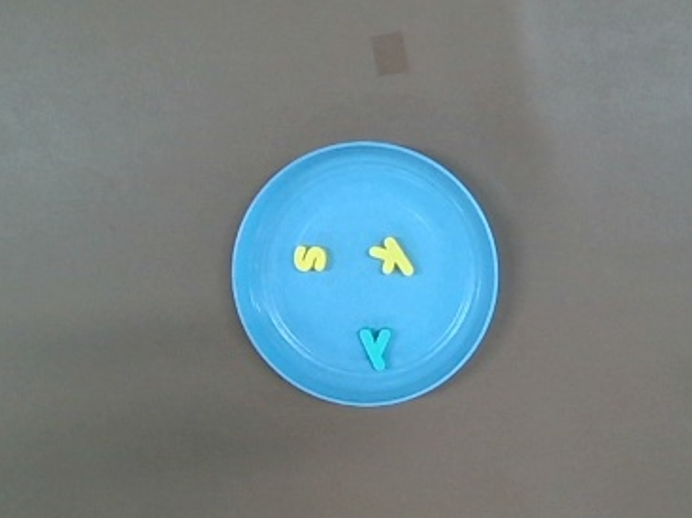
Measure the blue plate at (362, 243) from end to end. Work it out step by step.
Physical size ≈ 19.7 cm
Opposite edges: (232, 274), (496, 274)
Apparent size = 496 − 232 = 264 px
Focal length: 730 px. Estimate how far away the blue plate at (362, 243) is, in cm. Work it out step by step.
Depth = focal length × physical size / apparent size = 730 × 19.7 / 264 = 54.5 cm
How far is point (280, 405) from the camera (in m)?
0.578
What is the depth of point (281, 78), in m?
0.549
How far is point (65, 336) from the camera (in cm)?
57.5
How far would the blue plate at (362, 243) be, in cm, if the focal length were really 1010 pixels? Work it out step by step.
Depth = focal length × physical size / apparent size = 1010 × 19.7 / 264 = 75.4 cm
